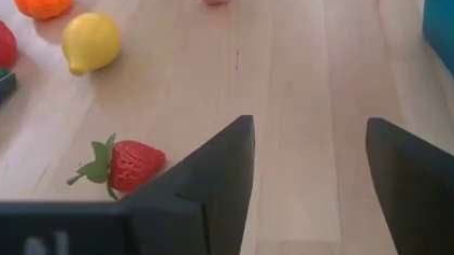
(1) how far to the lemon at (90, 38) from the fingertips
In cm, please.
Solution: Roughly 23.6 centimeters
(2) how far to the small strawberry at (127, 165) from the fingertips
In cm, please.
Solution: Roughly 14.7 centimeters
